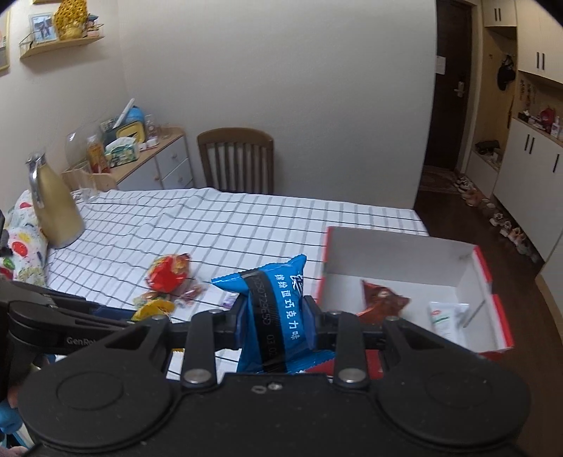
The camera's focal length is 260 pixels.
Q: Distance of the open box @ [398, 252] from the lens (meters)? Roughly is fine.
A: 0.40 m
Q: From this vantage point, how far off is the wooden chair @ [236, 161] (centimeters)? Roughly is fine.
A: 129 cm
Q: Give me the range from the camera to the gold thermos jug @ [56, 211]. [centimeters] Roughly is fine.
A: 52 cm
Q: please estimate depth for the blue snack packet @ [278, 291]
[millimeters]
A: 130 mm
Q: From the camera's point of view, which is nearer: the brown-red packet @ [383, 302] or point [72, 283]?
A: The brown-red packet @ [383, 302]
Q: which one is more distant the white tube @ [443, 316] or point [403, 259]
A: Point [403, 259]
